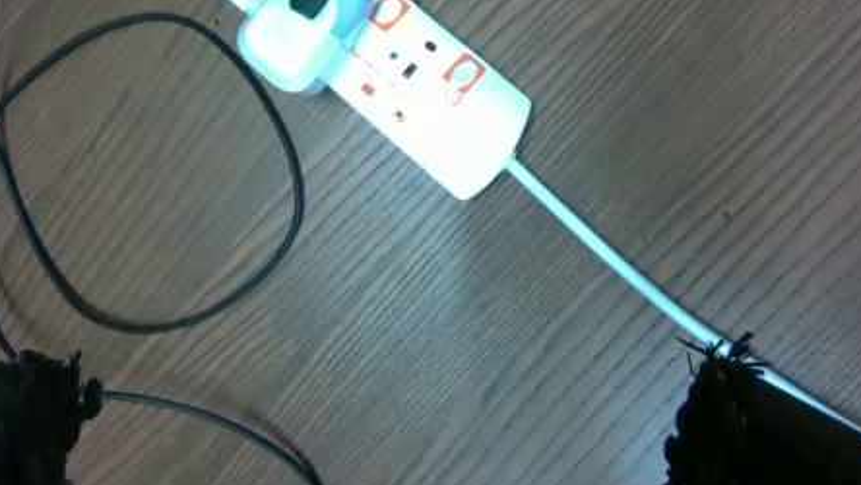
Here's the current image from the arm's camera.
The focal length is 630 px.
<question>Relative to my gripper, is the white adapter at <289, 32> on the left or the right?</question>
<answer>The answer is left.</answer>
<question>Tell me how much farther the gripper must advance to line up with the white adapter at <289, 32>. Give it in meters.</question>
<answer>Estimated 0.244m.</answer>
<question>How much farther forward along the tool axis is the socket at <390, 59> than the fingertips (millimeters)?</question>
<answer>About 262mm, forward only.</answer>
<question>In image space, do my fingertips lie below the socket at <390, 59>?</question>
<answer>Yes.</answer>
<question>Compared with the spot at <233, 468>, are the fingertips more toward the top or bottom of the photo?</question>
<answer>The fingertips are nearer the top of the photo than the spot at <233, 468>.</answer>
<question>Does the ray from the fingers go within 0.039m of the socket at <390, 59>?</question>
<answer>yes</answer>
